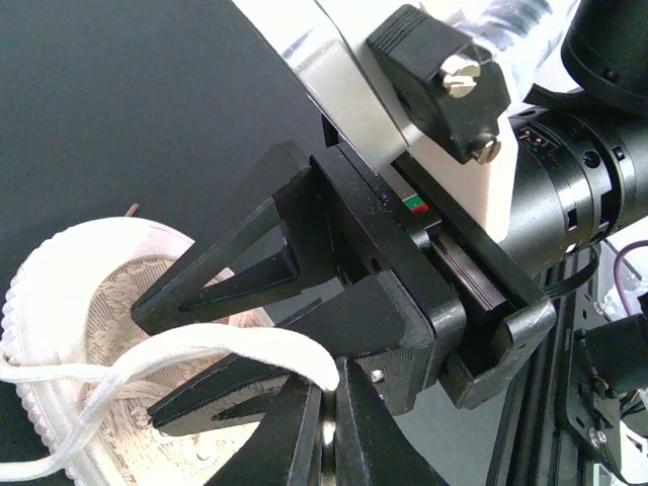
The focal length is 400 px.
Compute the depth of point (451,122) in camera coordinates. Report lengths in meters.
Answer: I'd say 0.063 meters.
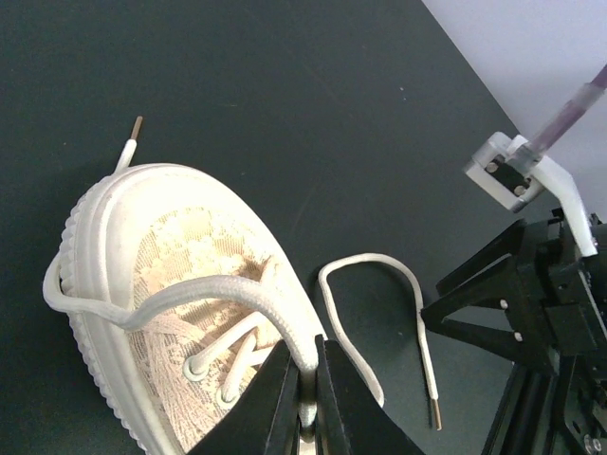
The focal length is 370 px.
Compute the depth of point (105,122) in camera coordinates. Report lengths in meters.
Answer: I'd say 0.206 meters.
